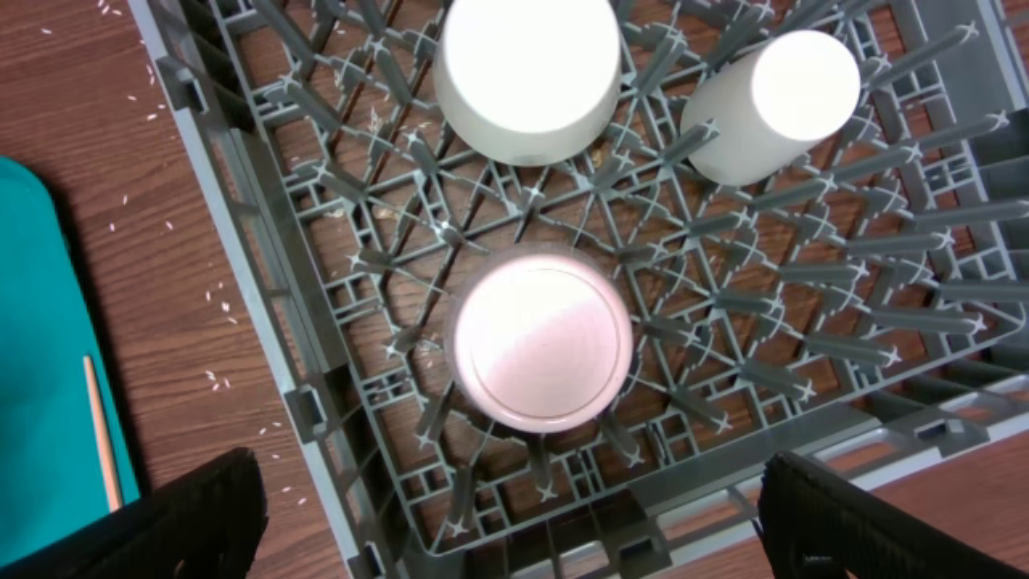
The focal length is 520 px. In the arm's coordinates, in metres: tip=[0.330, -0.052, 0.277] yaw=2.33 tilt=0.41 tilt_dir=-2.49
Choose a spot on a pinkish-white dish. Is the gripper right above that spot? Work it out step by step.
Pinkish-white dish: at (545, 341)
Spot straight below the gripper: (495, 344)
Gap right in the picture ≈ 0.027 m
Gap up in the picture ≈ 0.002 m
Picture right, in the arm's axes = (cos(yaw), sin(yaw)) = (cos(2.33), sin(2.33)) = (-0.688, 0.725)
Picture up, in the arm's axes = (-sin(yaw), cos(yaw)) = (-0.725, -0.688)
Move = gap right × picture right + gap up × picture up = 0.027 × (-0.688, 0.725) + 0.002 × (-0.725, -0.688) = (-0.020, 0.018) m
Target = tip + move = (0.330, -0.052) + (-0.020, 0.018) = (0.310, -0.034) m
Length of the move = √((-0.020)² + 0.018²) = 0.027 m
Lined up (within 0.02 m)? 0.027 ≥ 0.02, so no
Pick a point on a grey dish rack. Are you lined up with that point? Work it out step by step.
Grey dish rack: at (307, 370)
Spot straight below the gripper: (495, 344)
Gap right in the picture ≈ -0.107 m
Gap up in the picture ≈ -0.018 m
Picture right, in the arm's axes = (cos(yaw), sin(yaw)) = (cos(2.33), sin(2.33)) = (-0.688, 0.725)
Picture up, in the arm's axes = (-sin(yaw), cos(yaw)) = (-0.725, -0.688)
Move = gap right × picture right + gap up × picture up = -0.107 × (-0.688, 0.725) + (-0.018) × (-0.725, -0.688) = (0.087, -0.065) m
Target = tip + move = (0.330, -0.052) + (0.087, -0.065) = (0.417, -0.117) m
Length of the move = √(0.087² + (-0.065)²) = 0.109 m
Lined up (within 0.02 m)? 0.109 ≥ 0.02, so no
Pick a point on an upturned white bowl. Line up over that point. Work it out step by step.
Upturned white bowl: at (531, 73)
Spot straight below the gripper: (495, 344)
Gap right in the picture ≈ 0.018 m
Gap up in the picture ≈ 0.147 m
Picture right, in the arm's axes = (cos(yaw), sin(yaw)) = (cos(2.33), sin(2.33)) = (-0.688, 0.725)
Picture up, in the arm's axes = (-sin(yaw), cos(yaw)) = (-0.725, -0.688)
Move = gap right × picture right + gap up × picture up = 0.018 × (-0.688, 0.725) + 0.147 × (-0.725, -0.688) = (-0.119, -0.088) m
Target = tip + move = (0.330, -0.052) + (-0.119, -0.088) = (0.211, -0.140) m
Length of the move = √((-0.119)² + (-0.088)²) = 0.148 m
Lined up already (within 0.02 m)? 0.148 ≥ 0.02, so no
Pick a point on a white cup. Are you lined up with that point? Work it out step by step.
White cup: at (772, 103)
Spot straight below the gripper: (495, 344)
Gap right in the picture ≈ 0.138 m
Gap up in the picture ≈ 0.125 m
Picture right, in the arm's axes = (cos(yaw), sin(yaw)) = (cos(2.33), sin(2.33)) = (-0.688, 0.725)
Picture up, in the arm's axes = (-sin(yaw), cos(yaw)) = (-0.725, -0.688)
Move = gap right × picture right + gap up × picture up = 0.138 × (-0.688, 0.725) + 0.125 × (-0.725, -0.688) = (-0.186, 0.014) m
Target = tip + move = (0.330, -0.052) + (-0.186, 0.014) = (0.144, -0.038) m
Length of the move = √((-0.186)² + 0.014²) = 0.187 m
Lined up (within 0.02 m)? 0.187 ≥ 0.02, so no
